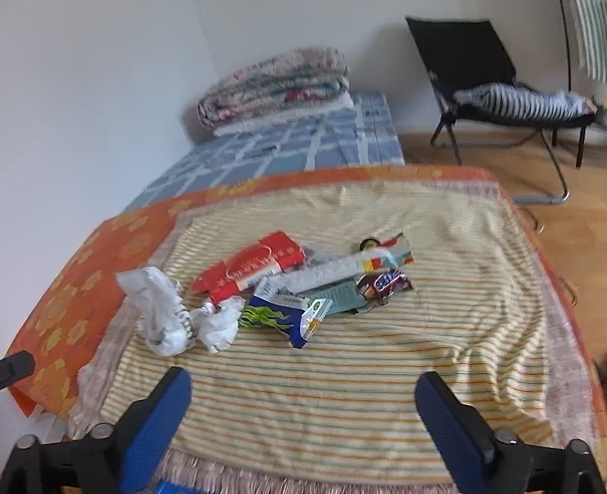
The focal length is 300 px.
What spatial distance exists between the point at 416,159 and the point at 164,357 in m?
1.444

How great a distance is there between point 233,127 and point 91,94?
0.711 m

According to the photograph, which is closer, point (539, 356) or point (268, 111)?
point (539, 356)

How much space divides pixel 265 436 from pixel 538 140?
2.110 m

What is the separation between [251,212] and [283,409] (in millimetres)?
387

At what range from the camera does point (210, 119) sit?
136.2 cm

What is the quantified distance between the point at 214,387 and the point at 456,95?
127.3cm

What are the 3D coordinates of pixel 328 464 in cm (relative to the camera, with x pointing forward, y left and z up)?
(20.7, -2.2, -18.3)

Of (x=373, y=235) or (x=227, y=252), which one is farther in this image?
(x=227, y=252)

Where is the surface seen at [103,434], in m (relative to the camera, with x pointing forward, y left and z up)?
(0.058, 0.057, -0.050)

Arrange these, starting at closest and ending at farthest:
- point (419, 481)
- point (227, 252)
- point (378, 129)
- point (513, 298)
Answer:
1. point (419, 481)
2. point (513, 298)
3. point (227, 252)
4. point (378, 129)

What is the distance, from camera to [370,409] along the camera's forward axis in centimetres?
24.1

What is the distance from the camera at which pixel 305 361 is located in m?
0.296

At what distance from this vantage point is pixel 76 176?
816 millimetres

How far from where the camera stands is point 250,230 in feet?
1.700

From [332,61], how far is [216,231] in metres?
1.019

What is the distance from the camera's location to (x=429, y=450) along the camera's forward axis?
197 millimetres

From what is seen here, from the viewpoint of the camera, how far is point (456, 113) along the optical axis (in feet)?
2.928

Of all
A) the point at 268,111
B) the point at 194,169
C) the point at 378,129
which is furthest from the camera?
the point at 268,111

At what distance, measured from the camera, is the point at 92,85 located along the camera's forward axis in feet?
2.728

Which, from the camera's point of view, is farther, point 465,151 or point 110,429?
point 465,151

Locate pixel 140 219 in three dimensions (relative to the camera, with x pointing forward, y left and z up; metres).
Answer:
(0.785, 0.469, 0.092)

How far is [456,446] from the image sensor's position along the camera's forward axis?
0.064m
